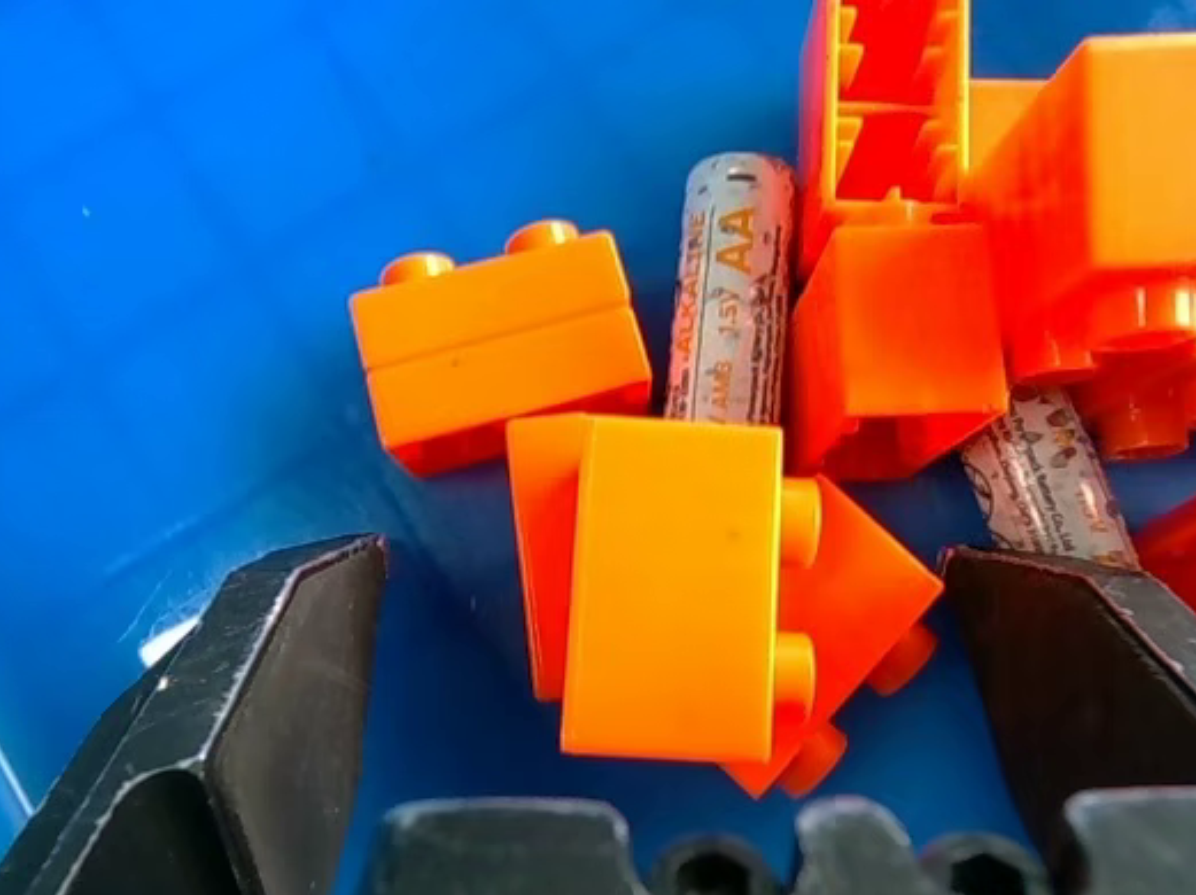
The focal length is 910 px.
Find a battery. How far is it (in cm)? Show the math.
Position in the image: (731, 322)
Edges: (679, 283), (789, 292)
Size in pixels = sqrt((789 - 679)**2 + (292 - 283)**2) = 110 px
Real size ~ 1.3 cm
Depth = focal length * real size / size in pixels = 910 * 1.3 / 110 = 10.8 cm
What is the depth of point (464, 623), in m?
0.113
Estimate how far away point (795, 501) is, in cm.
8.8
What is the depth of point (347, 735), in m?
0.087
